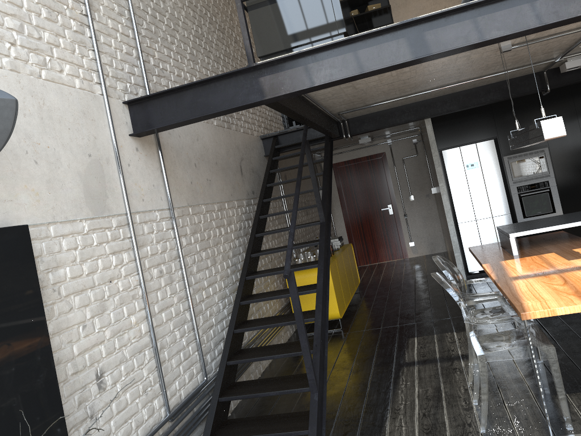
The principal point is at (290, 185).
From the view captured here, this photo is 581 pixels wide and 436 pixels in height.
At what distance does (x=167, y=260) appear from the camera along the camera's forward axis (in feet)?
11.9

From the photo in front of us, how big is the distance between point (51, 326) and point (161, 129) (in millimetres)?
1529

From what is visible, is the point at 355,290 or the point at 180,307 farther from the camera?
the point at 355,290

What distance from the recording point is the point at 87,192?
2.90 metres

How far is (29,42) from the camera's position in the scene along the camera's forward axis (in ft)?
8.86

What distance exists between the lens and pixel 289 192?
24.6 ft

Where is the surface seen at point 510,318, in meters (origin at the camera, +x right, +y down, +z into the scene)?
(1.26, 0.77, 2.88)

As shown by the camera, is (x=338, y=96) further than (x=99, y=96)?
Yes

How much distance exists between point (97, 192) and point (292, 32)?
159 cm

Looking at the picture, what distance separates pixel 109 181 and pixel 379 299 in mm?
4868

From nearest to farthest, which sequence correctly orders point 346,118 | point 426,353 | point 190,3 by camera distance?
point 426,353, point 190,3, point 346,118

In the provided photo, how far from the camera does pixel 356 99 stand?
5.15 m

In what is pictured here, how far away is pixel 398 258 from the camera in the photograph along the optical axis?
33.9 ft

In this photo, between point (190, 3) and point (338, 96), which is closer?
point (338, 96)

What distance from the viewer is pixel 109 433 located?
2653 mm

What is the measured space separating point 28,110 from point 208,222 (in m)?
2.10

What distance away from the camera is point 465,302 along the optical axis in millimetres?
3366

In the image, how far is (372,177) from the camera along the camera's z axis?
34.2ft

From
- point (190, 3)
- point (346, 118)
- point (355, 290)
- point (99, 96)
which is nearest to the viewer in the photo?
point (99, 96)

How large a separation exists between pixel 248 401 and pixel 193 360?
89cm

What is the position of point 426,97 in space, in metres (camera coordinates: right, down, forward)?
(1.63, -1.05, 6.02)

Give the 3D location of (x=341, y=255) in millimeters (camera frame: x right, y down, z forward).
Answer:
(704, 957, 6886)

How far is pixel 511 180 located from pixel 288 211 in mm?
3659
